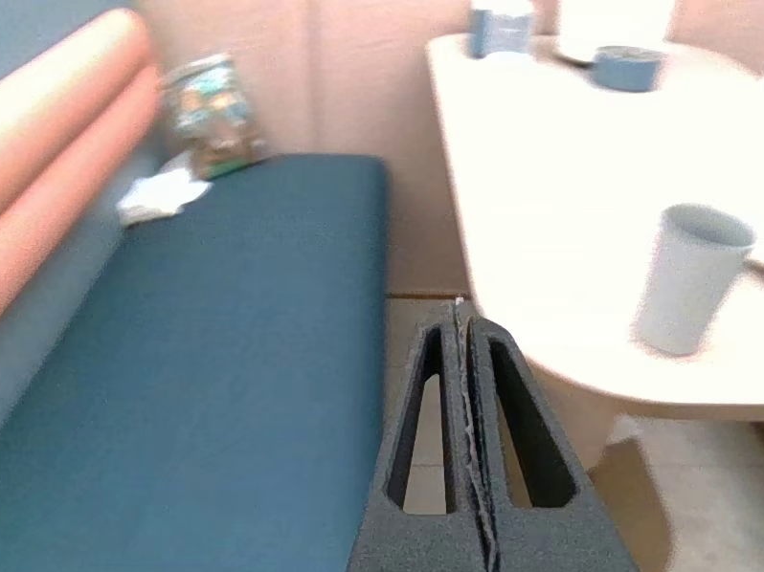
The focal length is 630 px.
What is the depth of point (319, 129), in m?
1.552
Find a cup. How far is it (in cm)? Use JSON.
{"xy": [690, 264], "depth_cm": 47.7}
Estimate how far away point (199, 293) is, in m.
1.036
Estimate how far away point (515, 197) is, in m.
0.759
